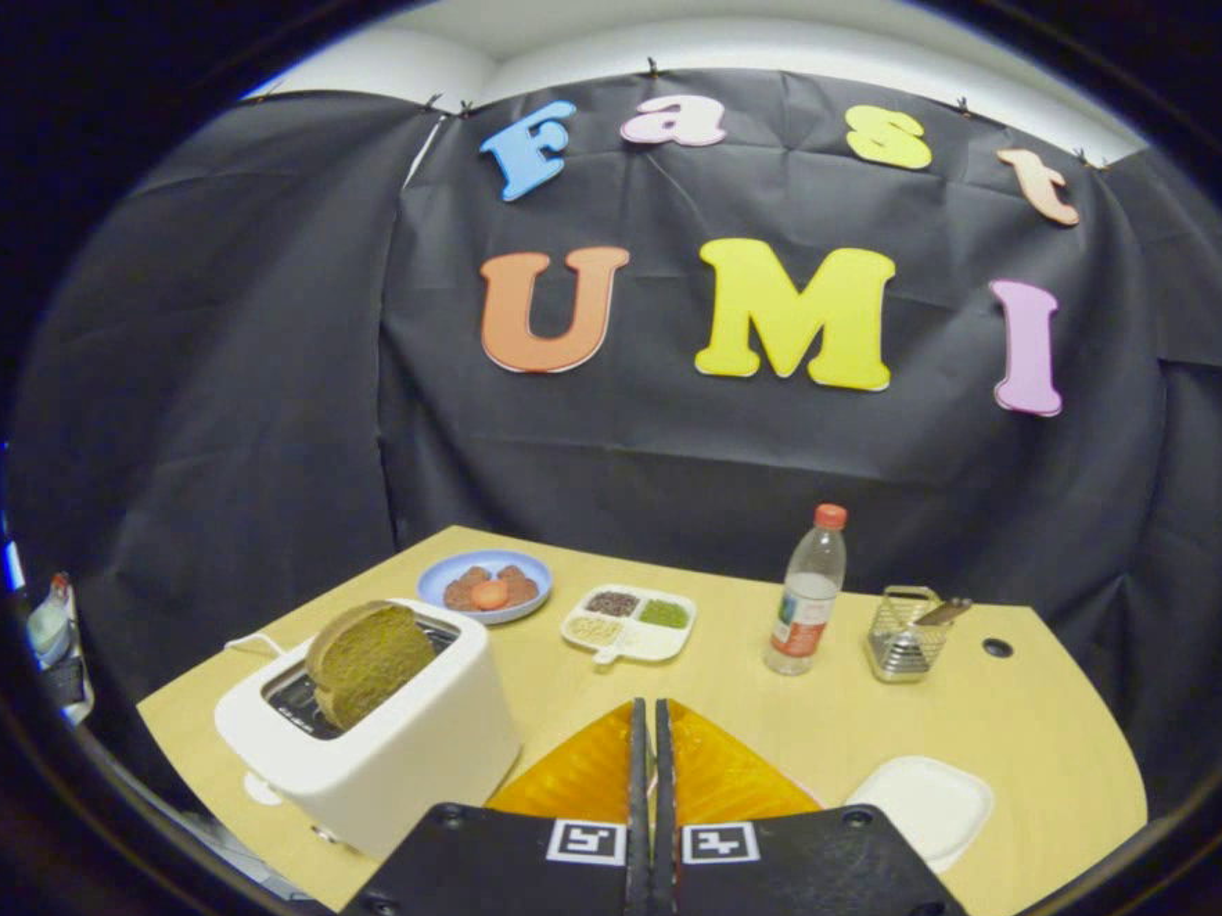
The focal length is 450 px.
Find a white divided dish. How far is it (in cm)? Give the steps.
Location: (631, 622)
Endpoints: (565, 624), (693, 624)
Size in pixels = 693 - 565 = 128 px
Physical size ≈ 16.6 cm
Distance from the camera = focal length * physical size / size in pixels = 450 * 16.6 / 128 = 58.4 cm
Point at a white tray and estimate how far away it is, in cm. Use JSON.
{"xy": [924, 804], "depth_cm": 26.0}
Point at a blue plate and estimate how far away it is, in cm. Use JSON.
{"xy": [485, 585], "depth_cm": 59.7}
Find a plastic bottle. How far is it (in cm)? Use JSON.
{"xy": [808, 593], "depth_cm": 45.7}
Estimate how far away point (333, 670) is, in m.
0.180
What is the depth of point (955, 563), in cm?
77.2
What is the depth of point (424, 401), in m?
0.837
